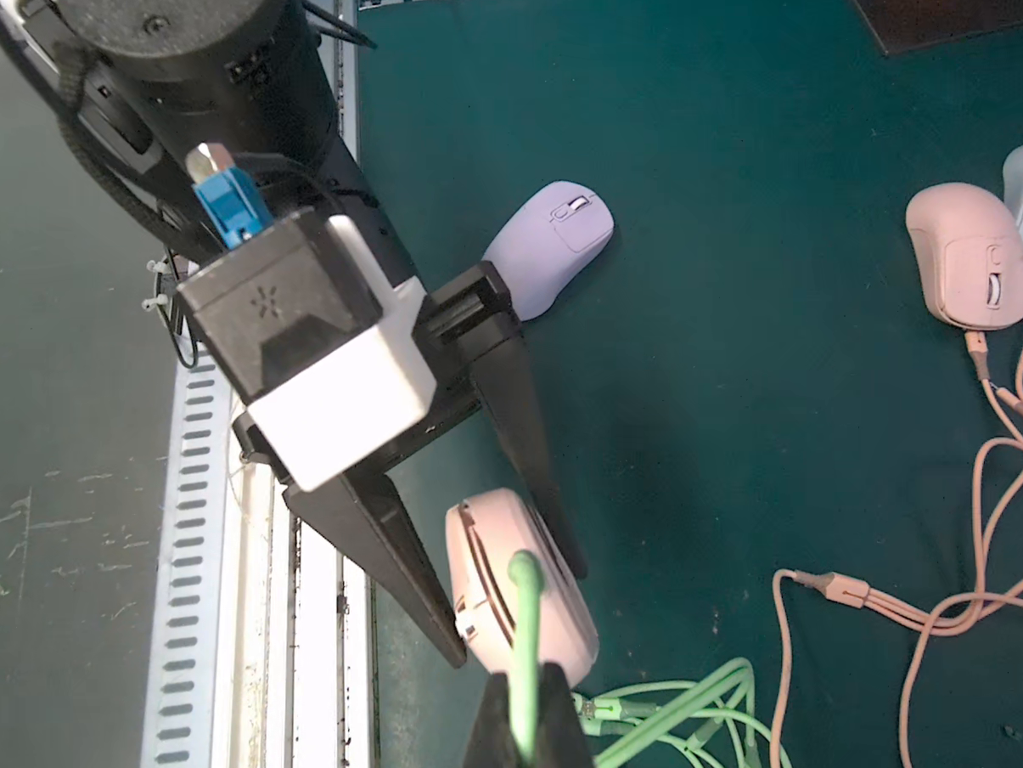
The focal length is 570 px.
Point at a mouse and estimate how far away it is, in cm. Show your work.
Position in the image: (555, 234)
Opposite edges: (513, 215), (577, 273)
Size in the image = sqrt((577 - 513)**2 + (273 - 215)**2) = 86 px
Actual size ~ 5.9 cm
Distance from the camera = focal length * actual size / size in the image = 570 * 5.9 / 86 = 39.1 cm
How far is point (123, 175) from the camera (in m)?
0.184
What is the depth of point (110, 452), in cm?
38.9
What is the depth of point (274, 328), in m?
0.121
